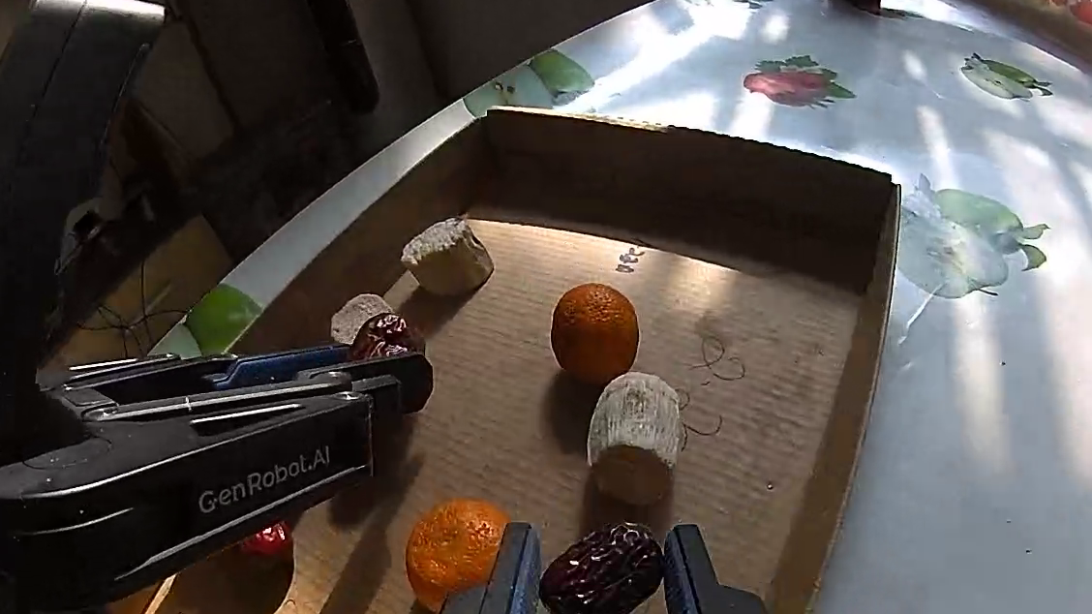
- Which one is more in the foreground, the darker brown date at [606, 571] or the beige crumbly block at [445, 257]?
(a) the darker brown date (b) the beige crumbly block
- a
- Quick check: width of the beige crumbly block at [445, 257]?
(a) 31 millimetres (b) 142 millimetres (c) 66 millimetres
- a
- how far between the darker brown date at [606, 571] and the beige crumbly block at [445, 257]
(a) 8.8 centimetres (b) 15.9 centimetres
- b
